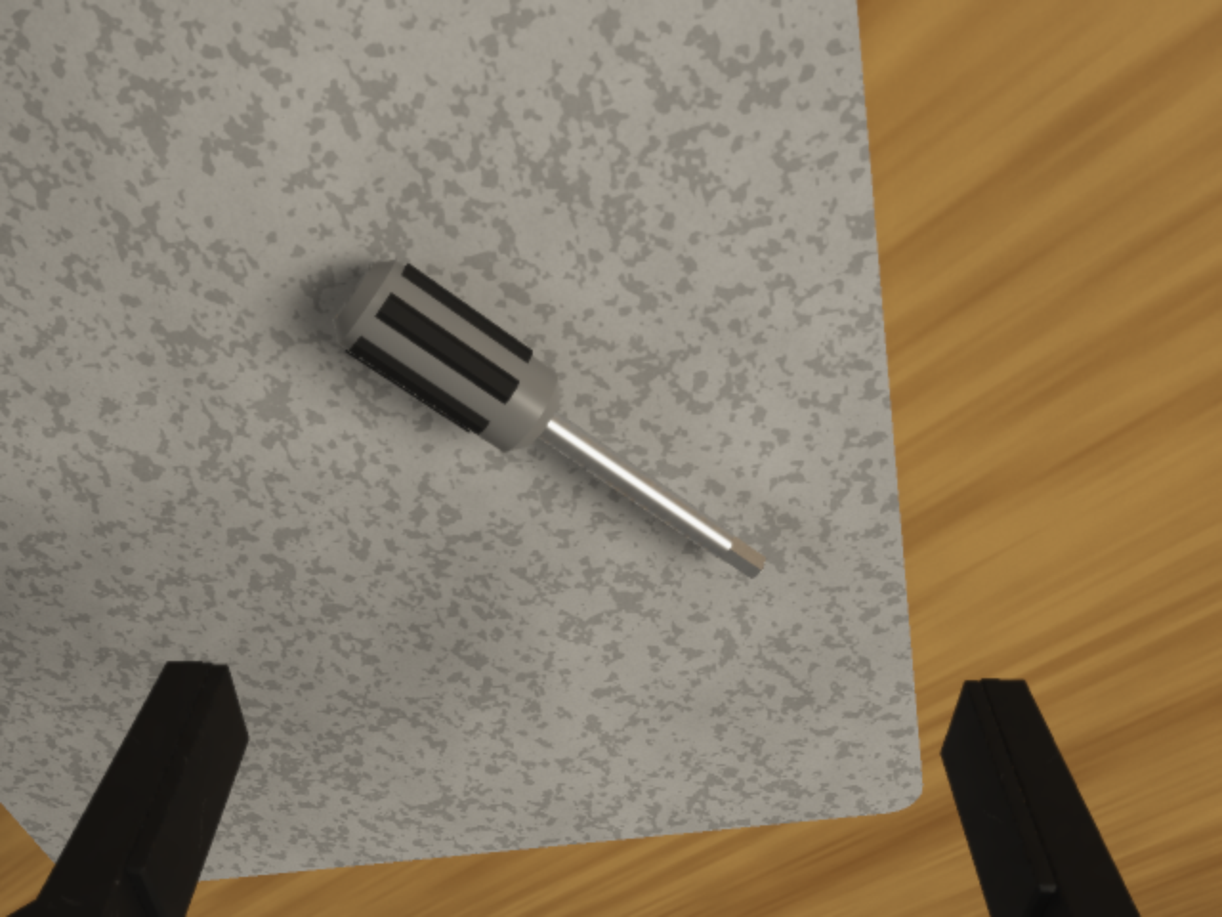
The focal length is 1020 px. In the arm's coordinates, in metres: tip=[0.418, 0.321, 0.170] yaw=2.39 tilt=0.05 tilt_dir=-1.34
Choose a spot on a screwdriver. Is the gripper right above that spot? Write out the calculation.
Screwdriver: pixel (497, 390)
Going straight down, the gripper lands at: (619, 400)
Error right in the picture ≈ -0.023 m
Error up in the picture ≈ 0.013 m
Picture right, in the arm's axes = (cos(yaw), sin(yaw)) = (cos(2.39), sin(2.39)) = (-0.731, 0.683)
Picture up, in the arm's axes = (-sin(yaw), cos(yaw)) = (-0.683, -0.731)
Move = error right × picture right + error up × picture up = -0.023 × (-0.731, 0.683) + 0.013 × (-0.683, -0.731) = (0.008, -0.025) m
New position = tip + move = (0.418, 0.321) + (0.008, -0.025) = (0.426, 0.296) m
Distance to move = √(0.008² + (-0.025)²) = 0.026 m
Lined up (within 0.02 m)? 0.026 ≥ 0.02, so no
